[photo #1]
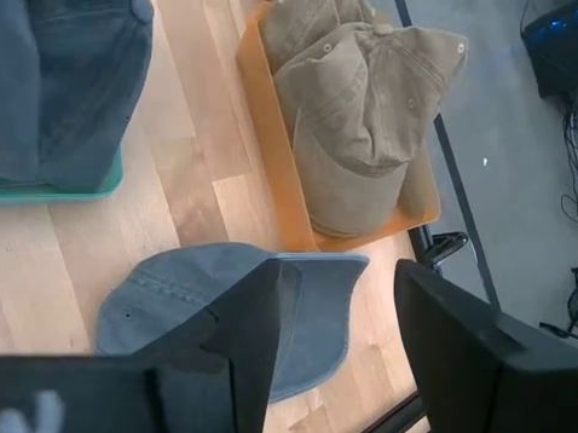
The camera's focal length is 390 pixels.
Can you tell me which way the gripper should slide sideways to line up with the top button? right
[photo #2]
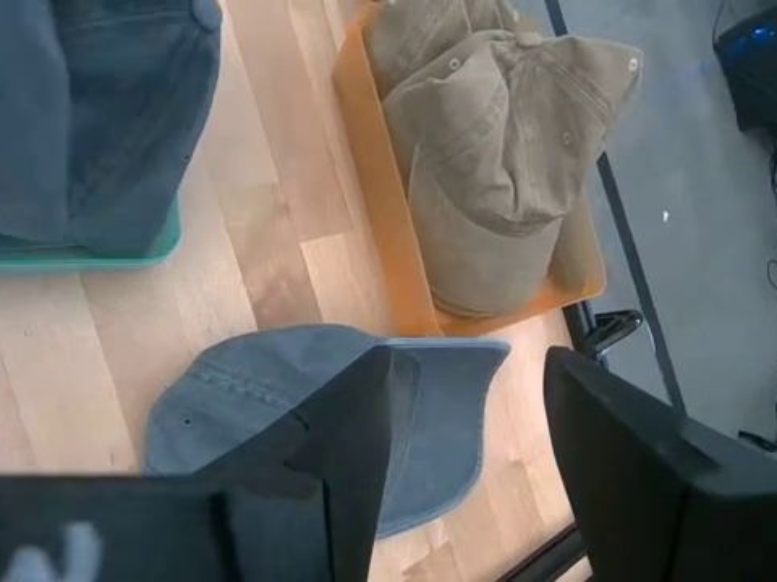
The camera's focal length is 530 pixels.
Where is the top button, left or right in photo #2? right
